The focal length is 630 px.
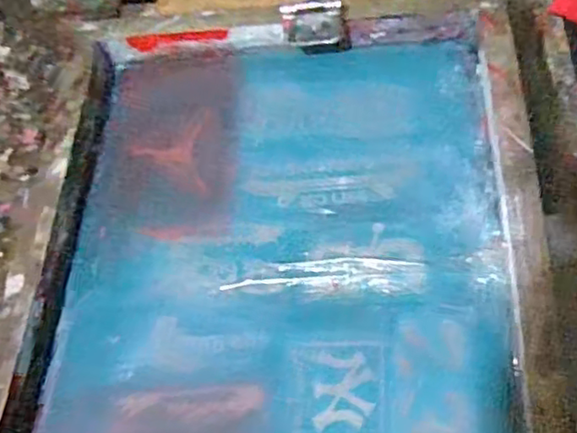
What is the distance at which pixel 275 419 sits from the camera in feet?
1.637

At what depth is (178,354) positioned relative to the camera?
0.539 meters

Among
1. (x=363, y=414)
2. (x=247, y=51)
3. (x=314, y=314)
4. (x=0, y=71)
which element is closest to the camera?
(x=363, y=414)

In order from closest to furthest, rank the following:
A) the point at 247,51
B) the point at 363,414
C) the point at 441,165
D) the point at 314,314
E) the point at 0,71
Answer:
the point at 363,414
the point at 314,314
the point at 441,165
the point at 247,51
the point at 0,71

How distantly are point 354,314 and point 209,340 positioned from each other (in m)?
0.125

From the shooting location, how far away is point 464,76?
659mm

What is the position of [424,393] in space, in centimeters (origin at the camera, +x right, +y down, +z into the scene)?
(10.9, 14.4, 48.9)

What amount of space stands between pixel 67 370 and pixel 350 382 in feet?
0.776

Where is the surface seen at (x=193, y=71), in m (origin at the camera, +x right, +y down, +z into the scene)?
(-0.096, -0.151, 0.710)

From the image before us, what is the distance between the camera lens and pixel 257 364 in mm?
527

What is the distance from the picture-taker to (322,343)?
0.525 m

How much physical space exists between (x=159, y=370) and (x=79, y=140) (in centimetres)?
26.2

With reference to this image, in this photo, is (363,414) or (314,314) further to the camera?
(314,314)

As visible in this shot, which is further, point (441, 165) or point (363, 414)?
point (441, 165)

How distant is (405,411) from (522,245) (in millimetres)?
167

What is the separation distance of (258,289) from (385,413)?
0.513 feet

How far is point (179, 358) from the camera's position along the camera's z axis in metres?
0.538

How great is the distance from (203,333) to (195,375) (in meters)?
0.036

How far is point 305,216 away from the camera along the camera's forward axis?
59.7 centimetres

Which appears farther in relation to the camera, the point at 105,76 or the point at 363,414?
the point at 105,76

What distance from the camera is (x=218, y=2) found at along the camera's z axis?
731 mm

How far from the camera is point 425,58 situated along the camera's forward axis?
26.84 inches

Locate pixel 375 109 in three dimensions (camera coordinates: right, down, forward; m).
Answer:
(0.091, -0.109, 0.655)
